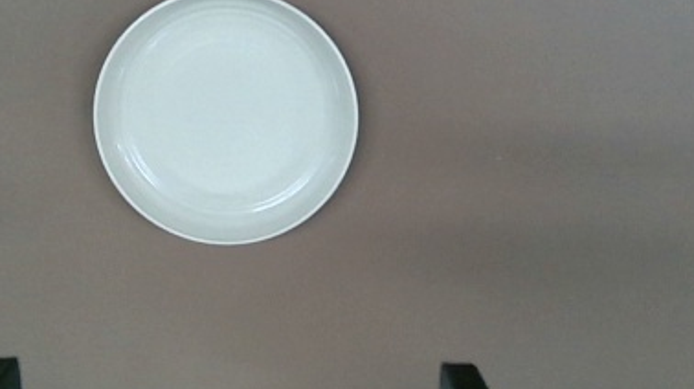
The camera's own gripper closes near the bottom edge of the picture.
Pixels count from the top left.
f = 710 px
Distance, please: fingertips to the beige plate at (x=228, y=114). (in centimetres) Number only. 39.8
